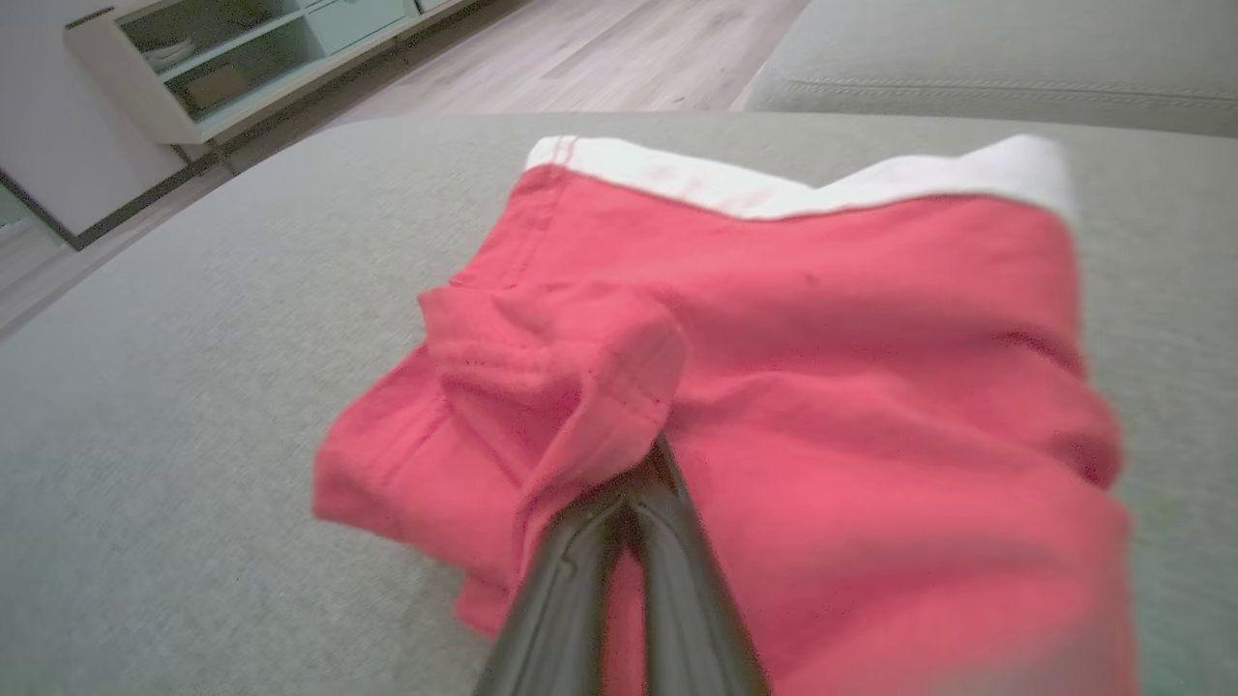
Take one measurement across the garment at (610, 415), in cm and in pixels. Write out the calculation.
Actual span ≈ 15.7 cm
Opposite edges: (340, 415), (1112, 415)
Span in the image = 1112 − 340 = 772 px
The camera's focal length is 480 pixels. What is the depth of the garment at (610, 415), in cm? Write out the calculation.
Depth = focal length × actual span / span in the image = 480 × 15.7 / 772 = 9.8 cm
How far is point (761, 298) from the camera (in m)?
0.099
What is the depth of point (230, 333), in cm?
22.9
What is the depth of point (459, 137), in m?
0.338
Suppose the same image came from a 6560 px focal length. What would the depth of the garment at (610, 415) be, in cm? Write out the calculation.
Depth = focal length × actual span / span in the image = 6560 × 15.7 / 772 = 133.4 cm
